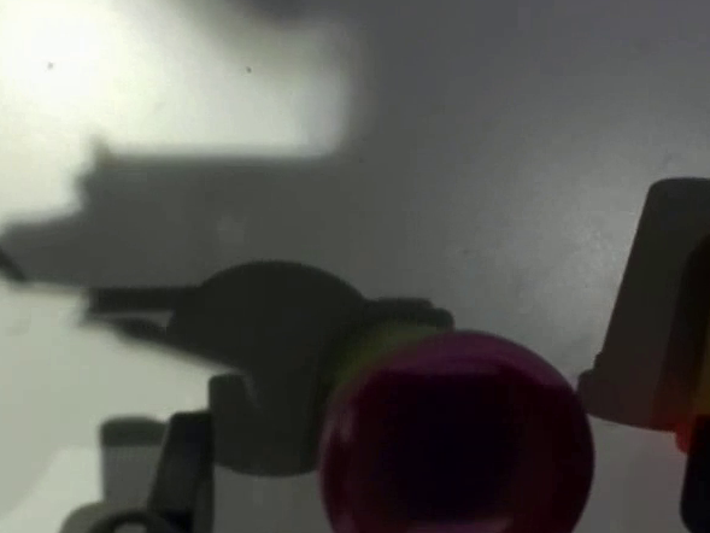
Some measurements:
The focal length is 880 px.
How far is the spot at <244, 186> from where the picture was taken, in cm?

Approx. 20 centimetres

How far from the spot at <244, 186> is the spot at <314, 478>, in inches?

Approx. 3 inches

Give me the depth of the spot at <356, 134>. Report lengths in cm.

Approx. 21 centimetres

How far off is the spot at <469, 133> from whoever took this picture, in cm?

Approx. 21 centimetres

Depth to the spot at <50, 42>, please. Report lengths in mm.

Approx. 193 millimetres

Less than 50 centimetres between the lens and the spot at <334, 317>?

Yep

